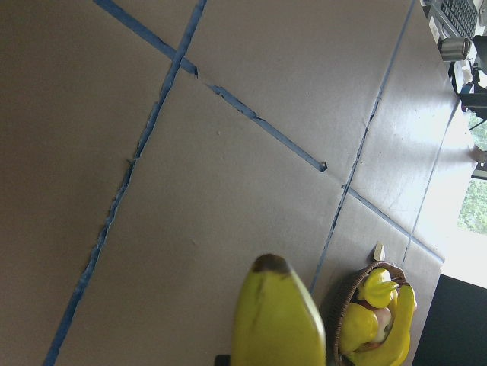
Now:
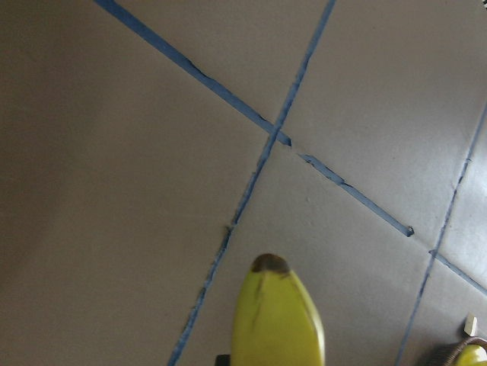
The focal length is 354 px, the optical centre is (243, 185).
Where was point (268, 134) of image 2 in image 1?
[171, 61]
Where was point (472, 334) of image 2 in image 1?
[379, 260]
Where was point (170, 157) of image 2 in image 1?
[52, 80]
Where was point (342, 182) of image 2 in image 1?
[255, 116]
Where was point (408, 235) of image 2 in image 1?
[321, 170]
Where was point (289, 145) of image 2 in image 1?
[195, 74]
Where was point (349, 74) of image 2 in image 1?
[259, 0]
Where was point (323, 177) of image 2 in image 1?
[233, 110]
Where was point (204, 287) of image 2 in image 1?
[105, 225]
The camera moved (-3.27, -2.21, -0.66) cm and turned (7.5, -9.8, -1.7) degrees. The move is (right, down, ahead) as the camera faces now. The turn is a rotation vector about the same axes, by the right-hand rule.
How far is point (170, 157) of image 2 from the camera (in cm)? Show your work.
Match in image 1: (52, 80)
Lens distortion: small
Without the rotation = (52, 80) rotated by (-7.5, 9.8, 1.7) degrees = (131, 130)
Shift in x = 131 − 170 = -39 px
Pixels from centre = 131 − 243 = -112 px
Depth = (focal length × move right − pixels from centre × move ahead) / shift = (354 × (-3.27) − (-112) × (-0.66)) / (-39) = (-1157.58 − 73.92) / (-39) = -1231.5 / (-39) = 31.6 cm
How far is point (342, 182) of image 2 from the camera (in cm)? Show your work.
Match in image 1: (255, 116)
Lens distortion: small
Without the rotation = (255, 116) rotated by (-7.5, 9.8, 1.7) degrees = (317, 164)
Shift in x = 317 − 342 = -25 px
Pixels from centre = 317 − 243 = 74 px
Depth = (focal length × move right − pixels from centre × move ahead) / shift = (354 × (-3.27) − 74 × (-0.66)) / (-25) = (-1157.58 − (-48.84)) / (-25) = -1108.74 / (-25) = 44.3 cm
